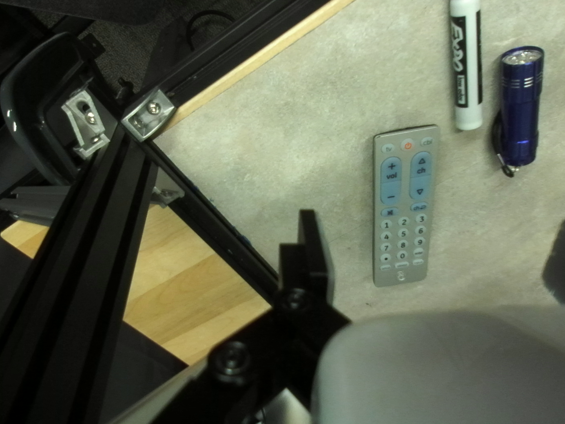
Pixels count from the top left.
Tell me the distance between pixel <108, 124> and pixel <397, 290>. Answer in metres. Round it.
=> It's about 0.32 m.
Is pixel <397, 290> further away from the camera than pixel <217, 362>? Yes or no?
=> Yes
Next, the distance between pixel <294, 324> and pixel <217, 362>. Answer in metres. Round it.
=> Approximately 0.02 m.
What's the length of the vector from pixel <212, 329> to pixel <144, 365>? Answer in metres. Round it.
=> Straight line: 0.16 m.
